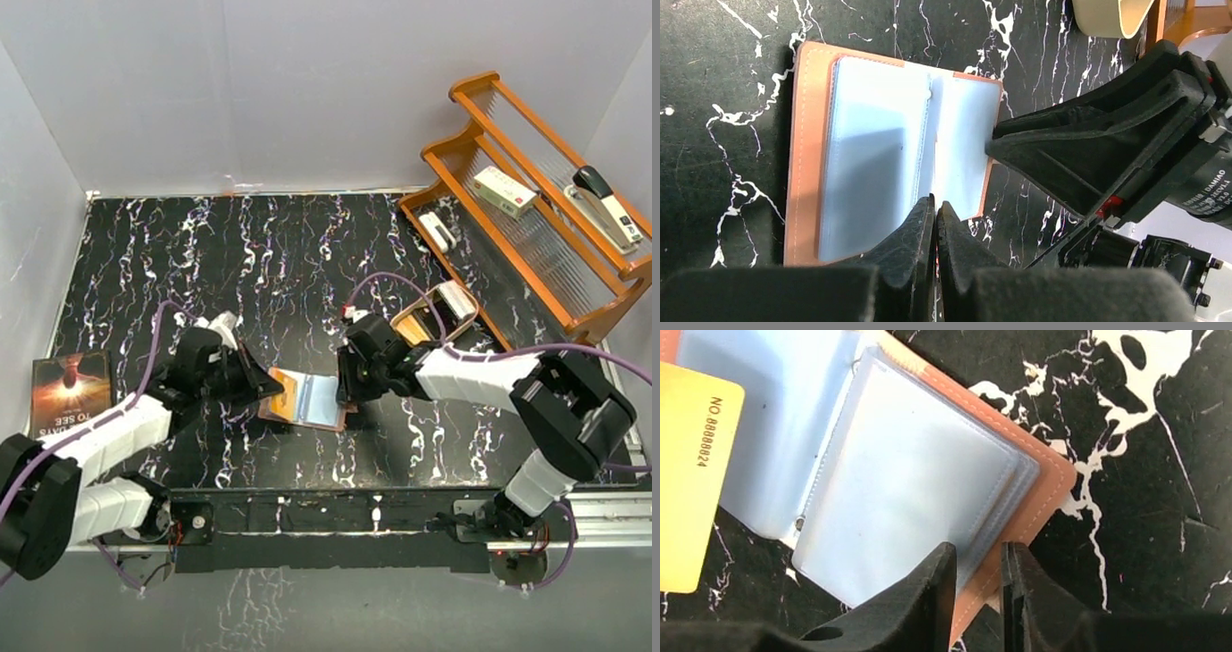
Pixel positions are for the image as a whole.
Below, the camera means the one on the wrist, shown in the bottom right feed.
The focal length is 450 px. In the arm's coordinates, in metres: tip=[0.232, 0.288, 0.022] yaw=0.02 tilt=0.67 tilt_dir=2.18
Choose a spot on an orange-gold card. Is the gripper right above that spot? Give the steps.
Orange-gold card: at (678, 482)
Spot straight below the gripper: (979, 548)
Gap right in the picture ~ -0.086 m
Gap up in the picture ~ 0.023 m
Picture right, in the arm's axes = (cos(yaw), sin(yaw)) = (cos(0.02), sin(0.02)) = (1.000, 0.020)
Picture up, in the arm's axes = (-sin(yaw), cos(yaw)) = (-0.020, 1.000)
Move = gap right * picture right + gap up * picture up = -0.086 * (1.000, 0.020) + 0.023 * (-0.020, 1.000) = (-0.086, 0.021) m
New position = tip + move = (0.232, 0.288) + (-0.086, 0.021) = (0.146, 0.309) m
Length of the move = sqrt((-0.086)**2 + 0.021**2) = 0.089 m
Lined up (within 0.02 m)? 0.089 >= 0.02, so no
